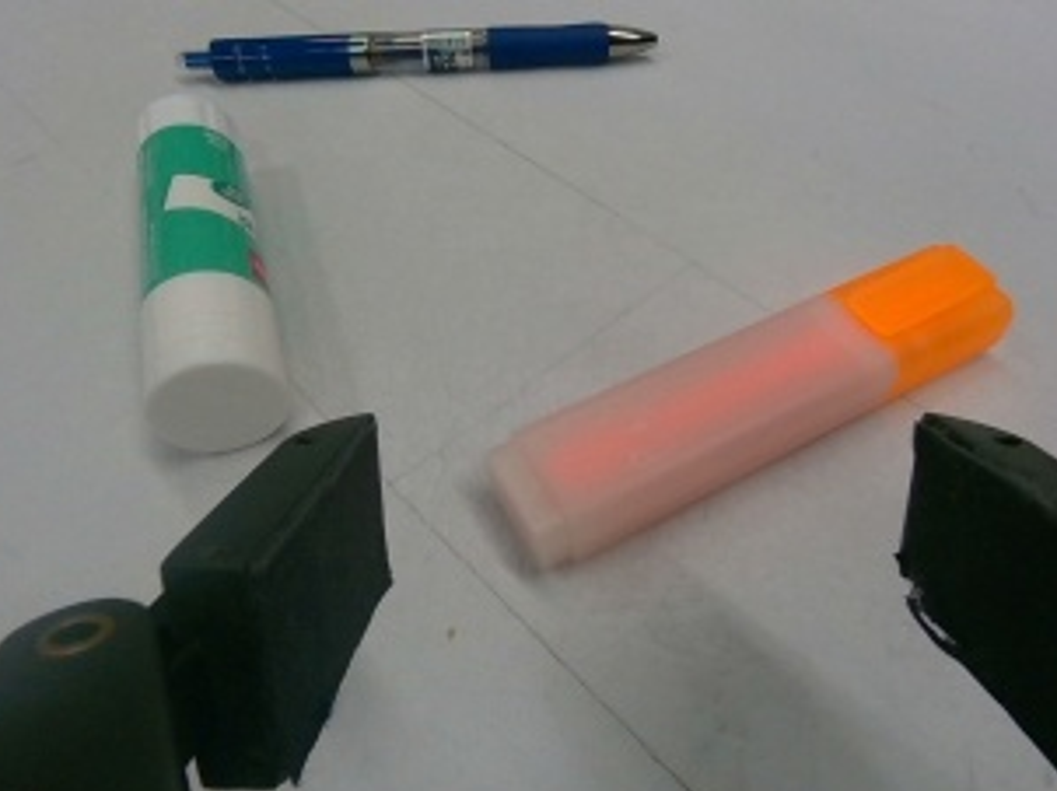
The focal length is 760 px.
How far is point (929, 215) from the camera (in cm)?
20.1
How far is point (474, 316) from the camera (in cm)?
17.8
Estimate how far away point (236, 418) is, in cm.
14.6
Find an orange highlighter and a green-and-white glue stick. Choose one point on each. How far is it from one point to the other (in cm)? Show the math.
Orange highlighter: pixel (754, 400), depth ≈ 14.5 cm
Green-and-white glue stick: pixel (197, 264), depth ≈ 15.1 cm
Difference in the image plane ≈ 11.2 cm
Depth difference = 15.1 - 14.5 = 0.6 cm
Distance = √(difference in the image plane² + depth difference²) = √(11.2² + 0.6²) = 11.2 cm
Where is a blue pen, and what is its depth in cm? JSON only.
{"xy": [421, 50], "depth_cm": 23.7}
